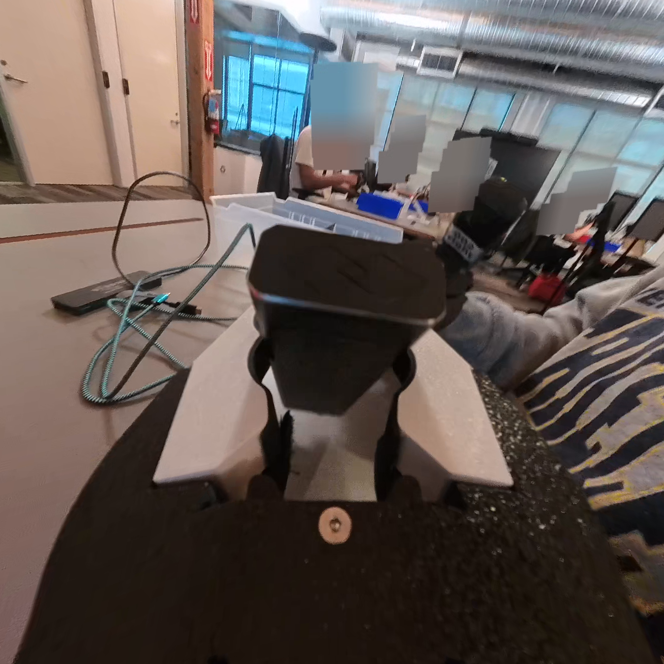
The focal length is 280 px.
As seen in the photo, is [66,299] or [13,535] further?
[66,299]

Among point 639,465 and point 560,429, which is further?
point 560,429

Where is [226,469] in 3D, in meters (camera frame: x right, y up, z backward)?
(-0.024, -0.031, -0.062)

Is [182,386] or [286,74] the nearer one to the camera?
[182,386]

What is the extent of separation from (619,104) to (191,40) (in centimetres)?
630.0

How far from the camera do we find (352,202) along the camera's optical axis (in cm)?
209.1

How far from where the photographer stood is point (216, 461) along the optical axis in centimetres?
6.3

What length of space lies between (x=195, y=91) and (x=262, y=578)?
4117 mm

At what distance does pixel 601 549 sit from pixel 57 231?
0.64 meters

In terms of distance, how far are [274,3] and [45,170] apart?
3.44 meters

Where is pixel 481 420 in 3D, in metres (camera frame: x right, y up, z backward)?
(0.040, -0.023, -0.074)

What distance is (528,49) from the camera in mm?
3694

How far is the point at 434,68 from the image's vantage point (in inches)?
191.09

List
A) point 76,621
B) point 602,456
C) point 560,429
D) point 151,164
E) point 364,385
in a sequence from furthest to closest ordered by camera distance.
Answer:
point 151,164
point 560,429
point 602,456
point 364,385
point 76,621

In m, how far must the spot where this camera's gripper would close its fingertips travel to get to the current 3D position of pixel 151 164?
5.29

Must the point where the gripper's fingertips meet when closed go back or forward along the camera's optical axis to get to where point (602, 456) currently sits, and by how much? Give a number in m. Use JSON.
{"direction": "forward", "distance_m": 0.056}

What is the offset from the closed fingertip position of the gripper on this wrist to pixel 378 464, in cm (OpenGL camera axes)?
(3.4, -11.4, -5.4)

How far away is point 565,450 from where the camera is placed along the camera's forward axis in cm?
23.7

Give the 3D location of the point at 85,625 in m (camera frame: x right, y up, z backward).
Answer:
(-0.035, -0.041, -0.039)

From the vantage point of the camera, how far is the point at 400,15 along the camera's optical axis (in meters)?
3.84

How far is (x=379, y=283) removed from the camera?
0.230ft

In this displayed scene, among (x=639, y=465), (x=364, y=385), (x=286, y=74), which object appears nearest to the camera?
(x=364, y=385)

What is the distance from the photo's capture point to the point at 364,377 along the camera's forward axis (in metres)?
0.11

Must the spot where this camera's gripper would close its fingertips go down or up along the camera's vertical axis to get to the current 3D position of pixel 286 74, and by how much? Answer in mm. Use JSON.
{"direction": "up", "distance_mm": 4203}

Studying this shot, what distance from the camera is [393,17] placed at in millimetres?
3889

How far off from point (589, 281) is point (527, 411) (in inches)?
106.51

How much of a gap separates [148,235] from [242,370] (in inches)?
21.47
